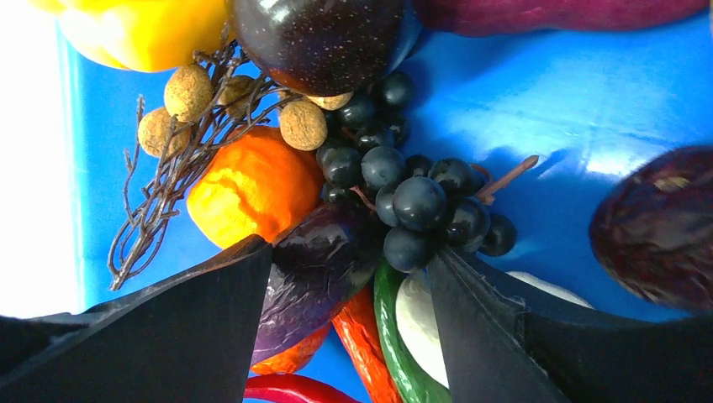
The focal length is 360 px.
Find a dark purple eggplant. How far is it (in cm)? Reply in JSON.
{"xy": [652, 220], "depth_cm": 9.2}
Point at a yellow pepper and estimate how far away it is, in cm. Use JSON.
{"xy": [139, 35], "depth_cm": 11.4}
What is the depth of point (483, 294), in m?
0.088
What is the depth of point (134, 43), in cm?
11.6
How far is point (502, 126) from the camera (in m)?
0.150
